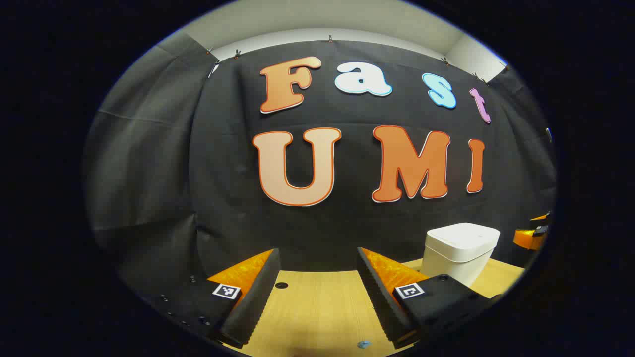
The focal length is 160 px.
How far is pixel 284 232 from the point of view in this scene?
22.35 inches

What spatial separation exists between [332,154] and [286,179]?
194 mm

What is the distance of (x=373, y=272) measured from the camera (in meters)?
0.09

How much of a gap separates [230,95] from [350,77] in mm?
588

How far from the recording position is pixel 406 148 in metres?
0.51

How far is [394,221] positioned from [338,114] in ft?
1.72

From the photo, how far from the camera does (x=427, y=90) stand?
0.53 metres

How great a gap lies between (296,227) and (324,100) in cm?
58.1

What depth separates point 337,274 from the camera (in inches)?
23.46

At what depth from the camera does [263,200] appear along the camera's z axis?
57.6 cm

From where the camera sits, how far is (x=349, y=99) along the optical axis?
562 millimetres

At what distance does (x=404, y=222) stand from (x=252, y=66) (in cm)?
115.4

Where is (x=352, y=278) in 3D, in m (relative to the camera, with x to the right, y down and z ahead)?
(0.159, 0.490, 0.561)

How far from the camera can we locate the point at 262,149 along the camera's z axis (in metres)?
0.58

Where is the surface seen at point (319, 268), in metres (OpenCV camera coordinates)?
(0.012, 0.420, 0.577)

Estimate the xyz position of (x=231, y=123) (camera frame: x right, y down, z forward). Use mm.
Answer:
(-390, -300, 611)

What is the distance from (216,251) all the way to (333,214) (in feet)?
1.65

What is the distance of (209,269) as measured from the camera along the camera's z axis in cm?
43.2
